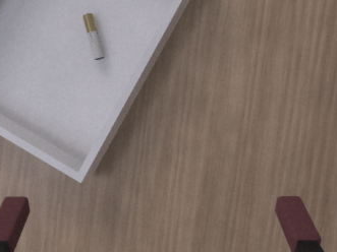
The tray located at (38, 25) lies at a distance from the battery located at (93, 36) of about 2.4 inches.
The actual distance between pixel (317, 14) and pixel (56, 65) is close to 10.0 inches.
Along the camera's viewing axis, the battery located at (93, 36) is 15.2 inches out.
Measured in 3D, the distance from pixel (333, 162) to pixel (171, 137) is 6.0 inches.
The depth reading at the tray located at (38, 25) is 15.7 inches.
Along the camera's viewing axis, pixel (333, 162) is 15.3 inches out.
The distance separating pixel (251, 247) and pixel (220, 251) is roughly 1.2 inches.
